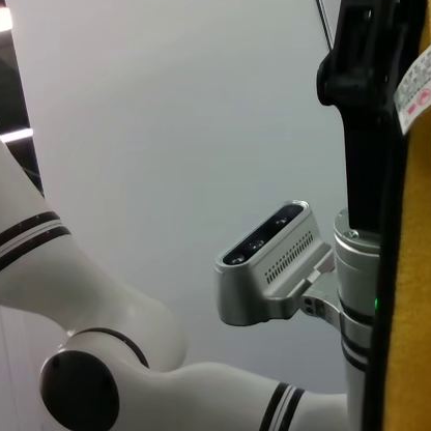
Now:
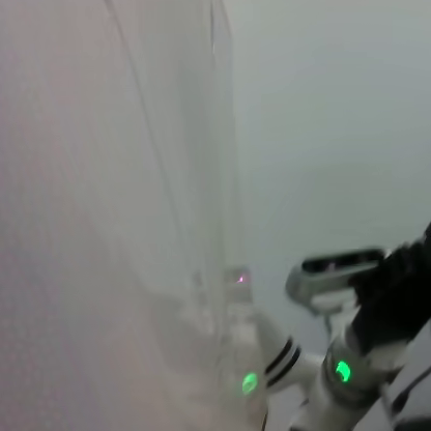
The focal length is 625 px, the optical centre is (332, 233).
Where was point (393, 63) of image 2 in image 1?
[246, 186]
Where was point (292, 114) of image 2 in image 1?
[145, 252]
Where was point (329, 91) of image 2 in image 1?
[183, 223]
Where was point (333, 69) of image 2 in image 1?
[184, 200]
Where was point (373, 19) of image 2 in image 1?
[220, 144]
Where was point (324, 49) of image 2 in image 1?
[173, 180]
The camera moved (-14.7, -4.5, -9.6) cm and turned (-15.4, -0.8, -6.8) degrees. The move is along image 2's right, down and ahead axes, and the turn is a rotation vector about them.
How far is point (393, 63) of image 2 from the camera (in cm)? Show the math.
In image 1: (246, 186)
Lens distortion: small
Without the rotation = (246, 186) rotated by (15.4, 0.8, 6.8) degrees = (267, 0)
Shift in x = 267 − 393 = -126 px
Pixels from centre = 267 − 332 = -65 px
Depth = (focal length × move right − pixels from centre × move ahead) / shift = (625 × (-14.7) − (-65) × (-9.6)) / (-126) = (-9187.5 − 624) / (-126) = -9811.5 / (-126) = 77.9 cm
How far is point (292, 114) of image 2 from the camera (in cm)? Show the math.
In image 1: (145, 252)
Lens distortion: small
Without the rotation = (145, 252) rotated by (15.4, 0.8, 6.8) degrees = (158, 59)
Shift in x = 158 − 292 = -134 px
Pixels from centre = 158 − 332 = -174 px
Depth = (focal length × move right − pixels from centre × move ahead) / shift = (625 × (-14.7) − (-174) × (-9.6)) / (-134) = (-9187.5 − 1670.4) / (-134) = -10857.9 / (-134) = 81.0 cm
